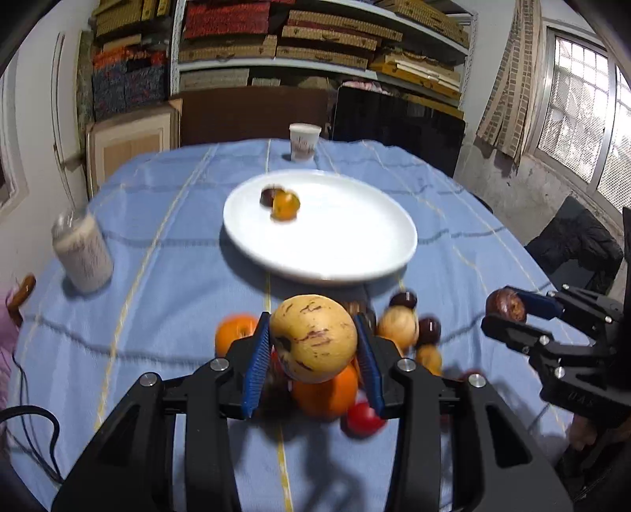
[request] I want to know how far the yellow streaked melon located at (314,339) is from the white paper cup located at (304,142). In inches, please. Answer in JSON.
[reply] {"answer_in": 19.5}
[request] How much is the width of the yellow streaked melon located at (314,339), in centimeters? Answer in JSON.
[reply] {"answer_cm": 3.5}
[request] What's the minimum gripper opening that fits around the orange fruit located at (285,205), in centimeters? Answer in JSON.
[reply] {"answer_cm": 3.6}
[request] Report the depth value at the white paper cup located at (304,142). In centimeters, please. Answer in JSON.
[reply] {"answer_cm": 49.3}
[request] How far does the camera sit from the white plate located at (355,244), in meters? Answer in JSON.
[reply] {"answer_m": 0.311}
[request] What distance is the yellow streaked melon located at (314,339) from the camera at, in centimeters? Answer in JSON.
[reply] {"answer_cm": 9.1}
